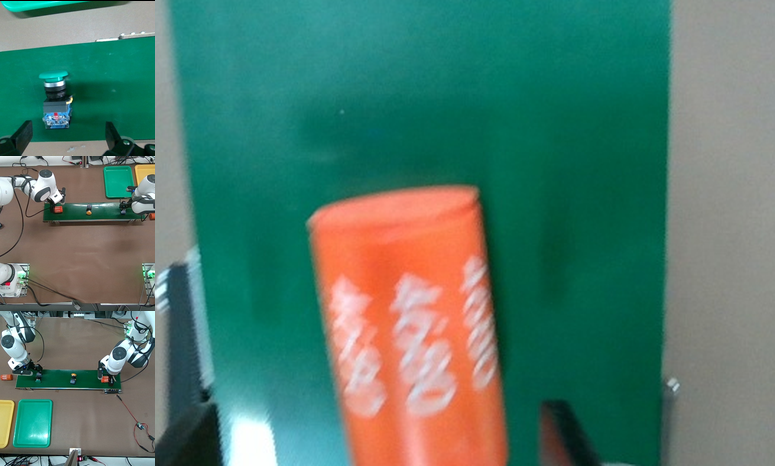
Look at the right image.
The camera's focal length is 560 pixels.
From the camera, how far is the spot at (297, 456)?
18.6 cm from the camera.
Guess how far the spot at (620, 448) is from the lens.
The camera is 19.6 cm from the spot at (620, 448).
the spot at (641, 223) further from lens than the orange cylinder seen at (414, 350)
yes
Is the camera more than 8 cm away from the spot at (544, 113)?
yes
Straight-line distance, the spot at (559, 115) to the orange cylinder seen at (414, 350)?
8.1 cm or so.
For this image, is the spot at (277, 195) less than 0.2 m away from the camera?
yes
